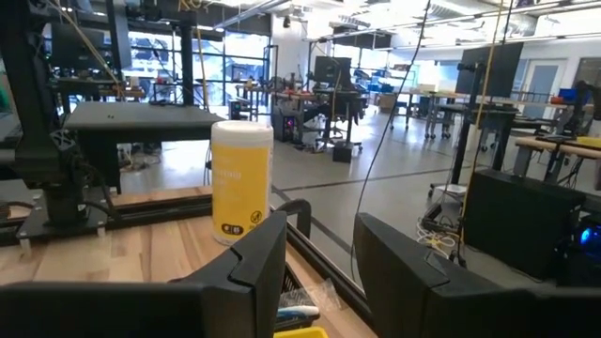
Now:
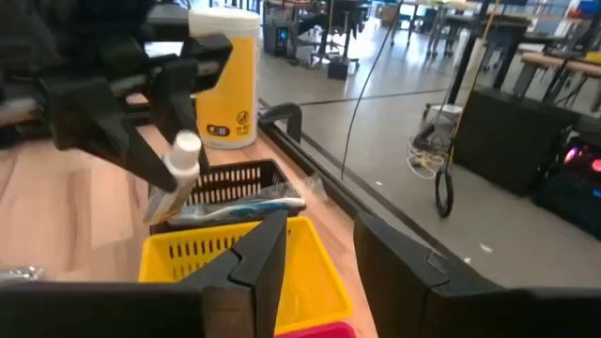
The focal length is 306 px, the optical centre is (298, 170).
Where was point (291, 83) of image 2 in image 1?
[298, 166]
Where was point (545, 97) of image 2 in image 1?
[546, 176]
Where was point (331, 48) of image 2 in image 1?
[334, 133]
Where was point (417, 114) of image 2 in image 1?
[422, 194]
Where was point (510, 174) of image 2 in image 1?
[526, 255]
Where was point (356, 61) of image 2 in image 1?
[359, 144]
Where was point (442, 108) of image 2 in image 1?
[447, 188]
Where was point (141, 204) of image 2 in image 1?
hidden
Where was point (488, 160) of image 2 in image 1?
[501, 240]
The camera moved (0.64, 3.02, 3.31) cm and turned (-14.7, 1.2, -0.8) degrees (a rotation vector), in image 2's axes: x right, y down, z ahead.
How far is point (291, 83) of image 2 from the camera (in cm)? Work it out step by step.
Same point in image 1: (298, 166)
Lens distortion: small
Corrected for the turn = (298, 166) rotated by (14.7, -1.2, 0.8) degrees = (292, 85)
Disparity in y = 85 - 83 = 2 px, too small to triangulate
Depth ≈ 387.1 cm
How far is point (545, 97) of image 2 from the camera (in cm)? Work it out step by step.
Same point in image 1: (546, 176)
Lens distortion: small
Corrected for the turn = (546, 176) rotated by (14.7, -1.2, 0.8) degrees = (542, 100)
Disparity in x = 542 - 545 = -3 px, too small to triangulate
Depth ≈ 224.5 cm
